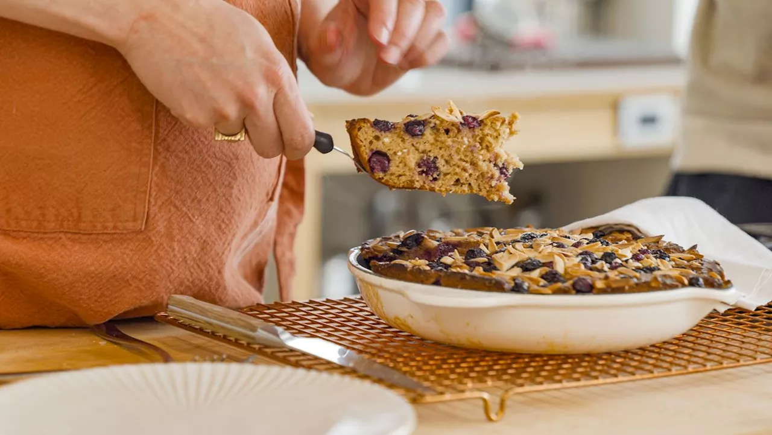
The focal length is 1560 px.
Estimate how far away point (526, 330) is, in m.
1.002
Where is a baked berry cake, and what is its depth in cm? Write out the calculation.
Location: (542, 261)
Opposite edges: (363, 255), (721, 267)
Apparent span = sqrt((721 - 363)**2 + (267 - 255)**2) = 358 px
Physical span ~ 24.2 cm
Distance = focal length * physical span / apparent span = 1560 * 24.2 / 358 = 105.5 cm
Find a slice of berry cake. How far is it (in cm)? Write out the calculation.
Location: (438, 152)
Opposite edges: (352, 145), (518, 160)
Apparent span = sqrt((518 - 352)**2 + (160 - 145)**2) = 167 px
Physical span ~ 12.5 cm
Distance = focal length * physical span / apparent span = 1560 * 12.5 / 167 = 116.8 cm
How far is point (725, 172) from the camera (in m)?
1.591
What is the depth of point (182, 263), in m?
1.178
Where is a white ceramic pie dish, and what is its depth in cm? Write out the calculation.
Location: (537, 316)
Opposite edges: (370, 307), (731, 303)
Apparent span = sqrt((731 - 370)**2 + (307 - 303)**2) = 361 px
Physical span ~ 23.4 cm
Distance = focal length * physical span / apparent span = 1560 * 23.4 / 361 = 101.1 cm
